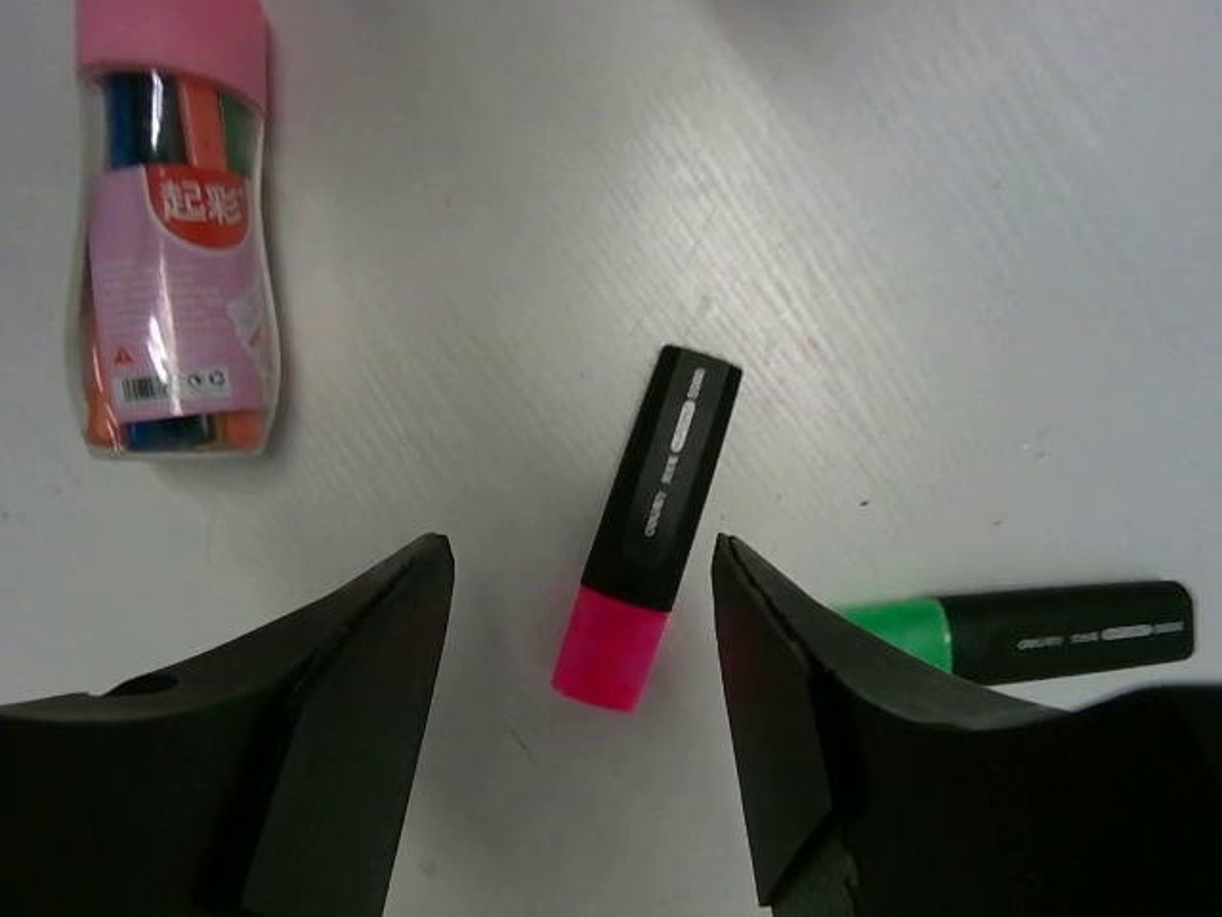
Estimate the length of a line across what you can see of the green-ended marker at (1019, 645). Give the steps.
Physical span: about 2.5 cm
Endpoints: (1015, 590), (1022, 680)
Span in pixels = sqrt((1022 - 1015)^2 + (680 - 590)^2) = 90 px
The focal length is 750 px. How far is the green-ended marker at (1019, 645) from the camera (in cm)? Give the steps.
Distance from the camera = focal length * physical span / span in pixels = 750 * 2.5 / 90 = 20.8 cm
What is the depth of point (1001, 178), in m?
0.211
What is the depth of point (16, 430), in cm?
22.6
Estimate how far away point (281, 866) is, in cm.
7.5
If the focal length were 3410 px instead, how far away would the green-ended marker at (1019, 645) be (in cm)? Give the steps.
Distance from the camera = focal length * physical span / span in pixels = 3410 * 2.5 / 90 = 94.7 cm
